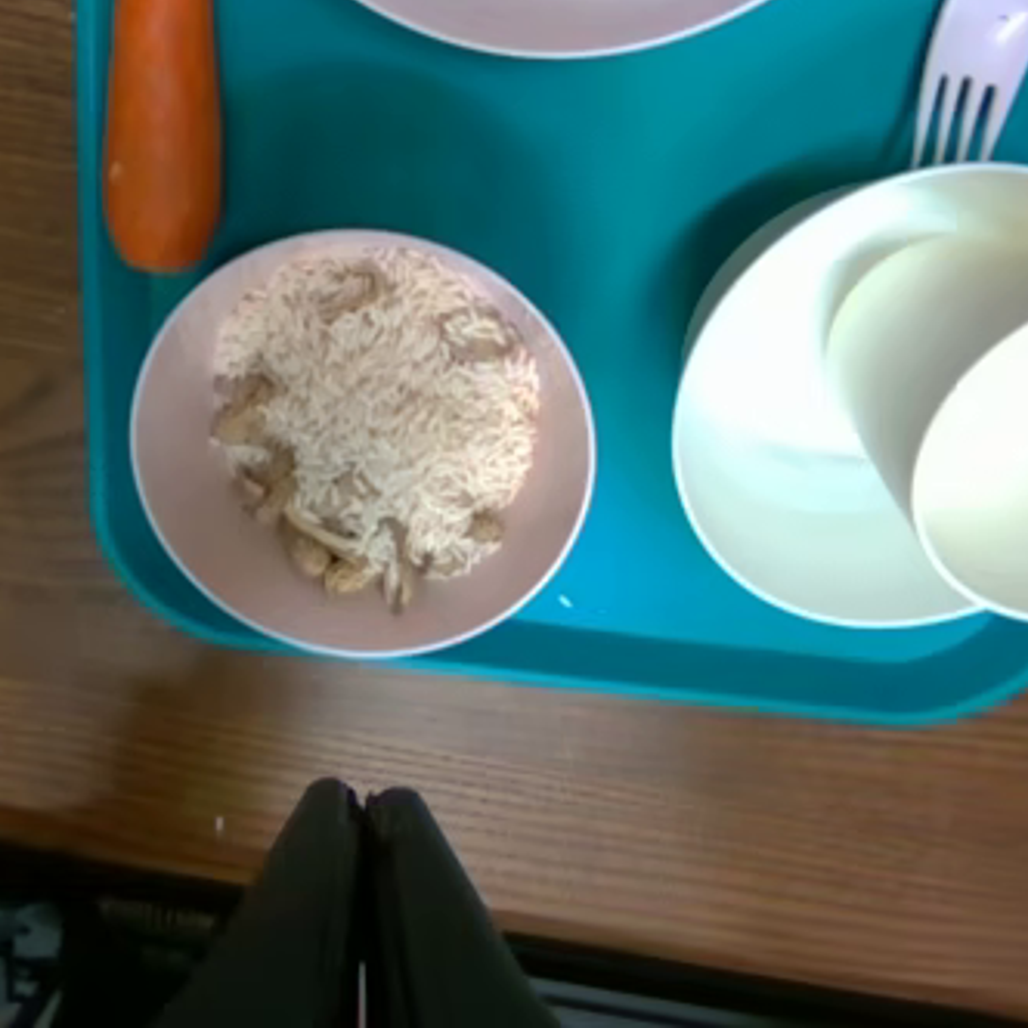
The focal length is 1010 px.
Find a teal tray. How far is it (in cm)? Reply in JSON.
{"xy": [592, 171], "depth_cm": 26.8}
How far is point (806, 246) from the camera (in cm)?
25.9
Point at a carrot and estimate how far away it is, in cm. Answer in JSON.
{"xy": [165, 134], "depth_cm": 24.7}
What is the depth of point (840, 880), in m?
0.372
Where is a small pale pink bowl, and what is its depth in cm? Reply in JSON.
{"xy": [227, 552], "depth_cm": 28.7}
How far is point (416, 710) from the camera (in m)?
0.354
